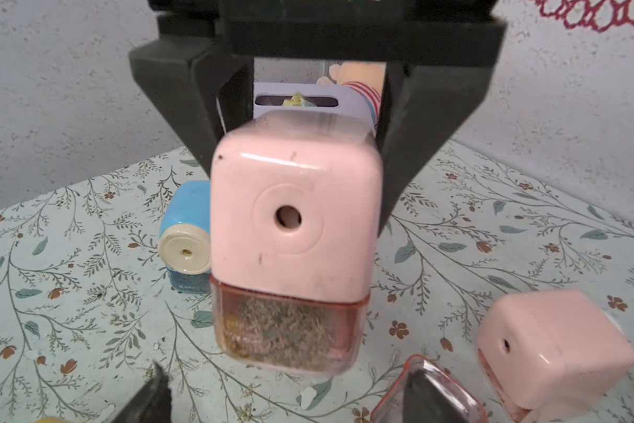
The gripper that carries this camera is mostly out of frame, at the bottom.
The z-distance from the camera to the pink pencil sharpener at [557, 353] is 21.0 cm.
The lateral shift required before the jaws line up with the pink pencil sharpener at [557, 353] is 15.9 cm right.
